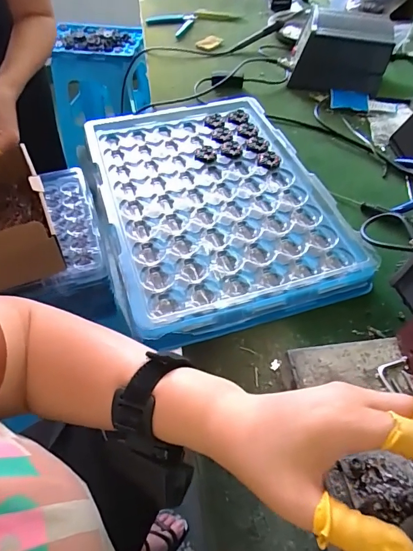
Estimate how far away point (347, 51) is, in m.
0.693
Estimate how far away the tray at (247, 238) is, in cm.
50.4
